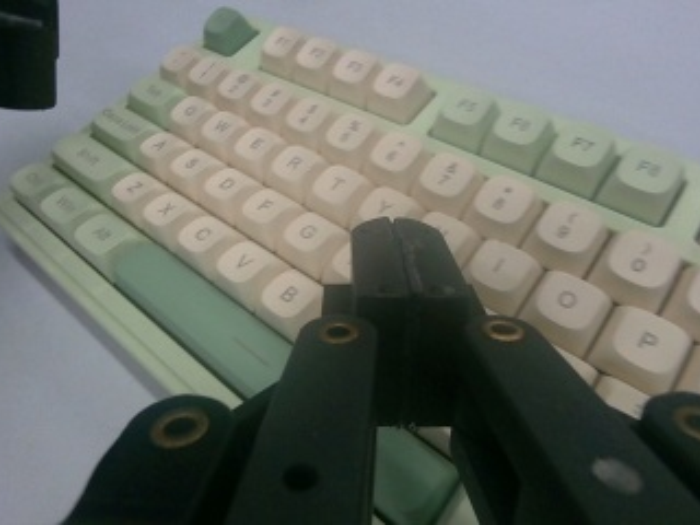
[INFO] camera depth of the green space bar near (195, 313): 5.3 inches
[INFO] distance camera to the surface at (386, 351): 3.1 inches
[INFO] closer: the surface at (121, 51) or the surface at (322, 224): the surface at (322, 224)
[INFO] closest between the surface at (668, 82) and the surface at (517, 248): the surface at (517, 248)
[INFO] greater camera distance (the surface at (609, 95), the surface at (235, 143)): the surface at (609, 95)
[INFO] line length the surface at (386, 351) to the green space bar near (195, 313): 2.9 inches
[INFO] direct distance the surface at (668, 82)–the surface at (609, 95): 1.1 inches
